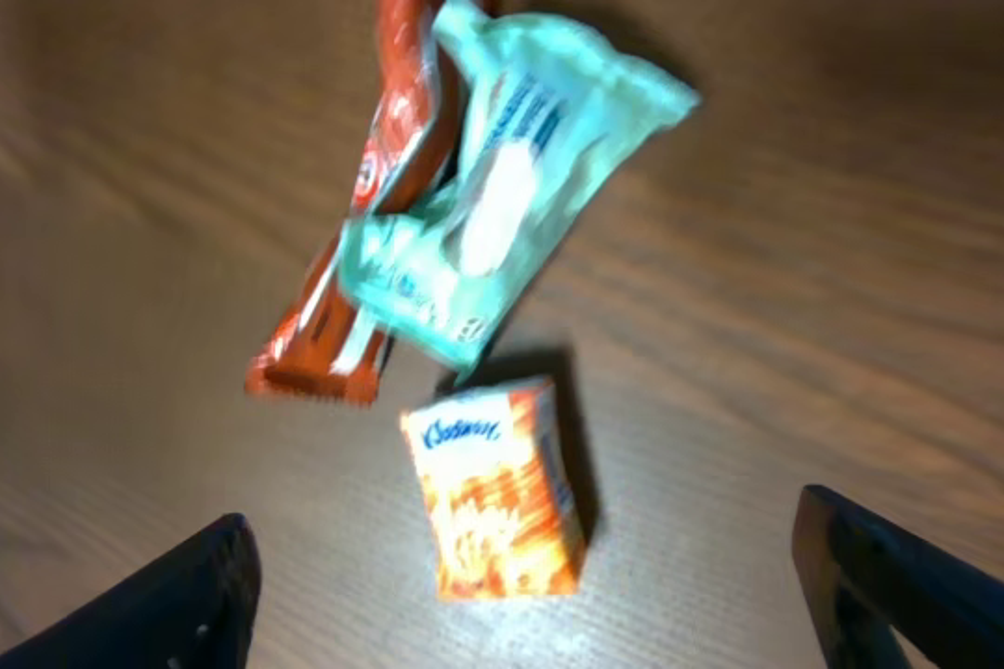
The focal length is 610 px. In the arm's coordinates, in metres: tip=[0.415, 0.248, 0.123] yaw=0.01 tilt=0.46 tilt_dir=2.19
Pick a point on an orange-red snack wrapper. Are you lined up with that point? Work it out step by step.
Orange-red snack wrapper: pixel (482, 437)
Where the gripper would land: (608, 408)
Error right in the picture ≈ -0.037 m
Error up in the picture ≈ -0.007 m
Picture right, in the arm's axes = (cos(yaw), sin(yaw)) = (cos(0.01), sin(0.01)) = (1.000, 0.010)
Picture up, in the arm's axes = (-sin(yaw), cos(yaw)) = (-0.010, 1.000)
Move = error right · picture right + error up · picture up = -0.037 · (1.000, 0.010) + (-0.007) · (-0.010, 1.000) = (-0.037, -0.007) m
New position = tip + move = (0.415, 0.248) + (-0.037, -0.007) = (0.378, 0.241) m
Distance to move = √((-0.037)² + (-0.007)²) = 0.038 m
Lined up (within 0.02 m)? 0.038 ≥ 0.02, so no
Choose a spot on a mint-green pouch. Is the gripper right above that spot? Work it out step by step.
Mint-green pouch: pixel (573, 101)
Where the gripper would land: (608, 408)
Error right in the picture ≈ -0.006 m
Error up in the picture ≈ 0.099 m
Picture right, in the arm's axes = (cos(yaw), sin(yaw)) = (cos(0.01), sin(0.01)) = (1.000, 0.010)
Picture up, in the arm's axes = (-sin(yaw), cos(yaw)) = (-0.010, 1.000)
Move = error right · picture right + error up · picture up = -0.006 · (1.000, 0.010) + 0.099 · (-0.010, 1.000) = (-0.007, 0.099) m
New position = tip + move = (0.415, 0.248) + (-0.007, 0.099) = (0.408, 0.347) m
Distance to move = √((-0.007)² + 0.099²) = 0.099 m
Lined up (within 0.02 m)? 0.099 ≥ 0.02, so no
